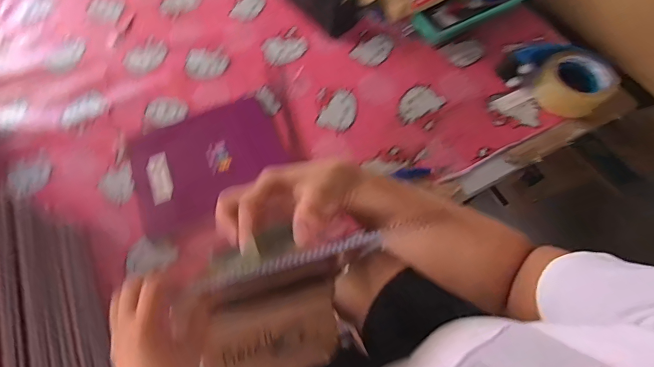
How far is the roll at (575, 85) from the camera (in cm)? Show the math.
Opposite edges: (529, 86), (620, 86)
Physical size ≈ 15.3 cm
Size in the image = 620 - 529 = 91 px
Focal length ≈ 390 px
Depth = focal length × physical size / size in the image = 390 × 15.3 / 91 = 65.6 cm
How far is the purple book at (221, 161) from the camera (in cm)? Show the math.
Opposite edges: (136, 199), (275, 124)
Physical size ≈ 26.6 cm
Size in the image = √((275 - 136)² + (199 - 124)²) = 158 px
Depth = focal length × physical size / size in the image = 390 × 26.6 / 158 = 65.7 cm
